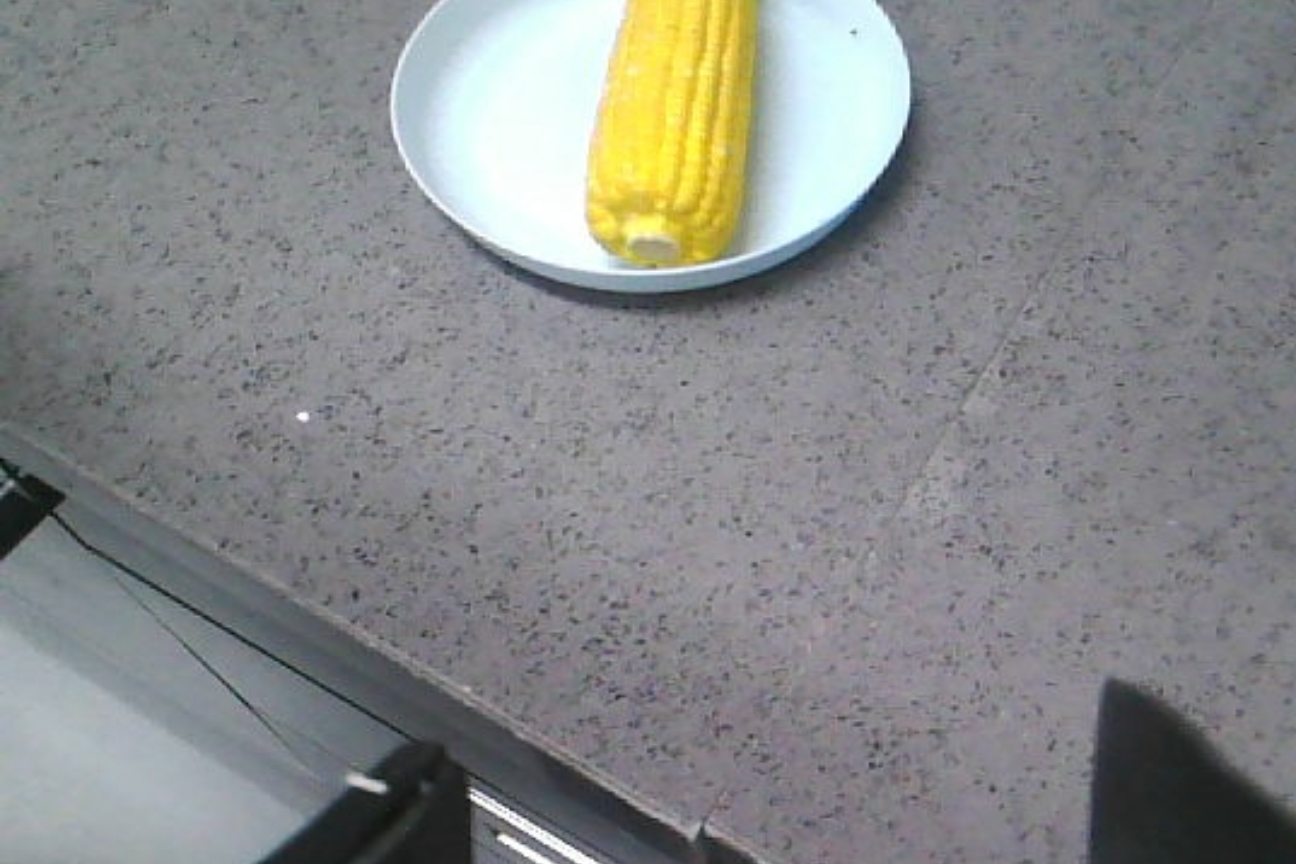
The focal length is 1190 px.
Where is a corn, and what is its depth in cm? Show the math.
Position in the image: (672, 121)
Endpoints: (604, 95), (751, 108)
Size in pixels = √((751 − 604)² + (108 − 95)²) = 148 px
True size ≈ 4.9 cm
Depth = focal length × true size / size in pixels = 1190 × 4.9 / 148 = 39.4 cm
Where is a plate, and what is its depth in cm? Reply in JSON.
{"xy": [500, 68], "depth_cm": 45.2}
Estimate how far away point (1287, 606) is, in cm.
34.0
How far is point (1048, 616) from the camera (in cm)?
33.9
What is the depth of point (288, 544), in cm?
34.9
